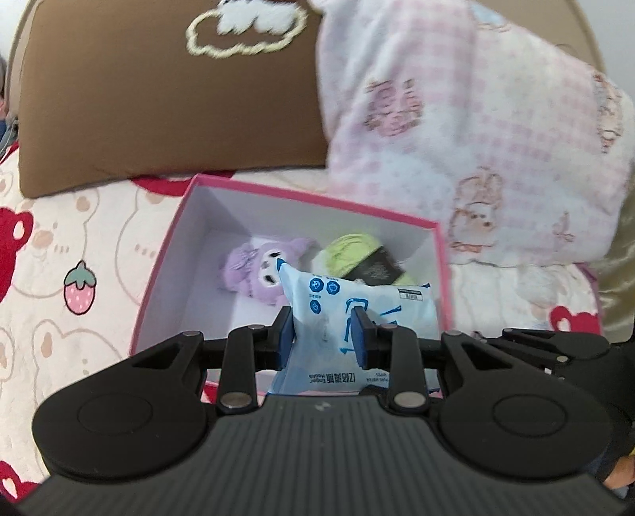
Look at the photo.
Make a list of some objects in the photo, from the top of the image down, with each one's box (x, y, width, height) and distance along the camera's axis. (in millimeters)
- brown pillow: [18, 0, 309, 197]; 299 mm
- pink white box: [131, 174, 321, 180]; 359 mm
- green yarn ball: [325, 234, 91, 51]; 334 mm
- purple plush toy: [221, 238, 94, 69]; 335 mm

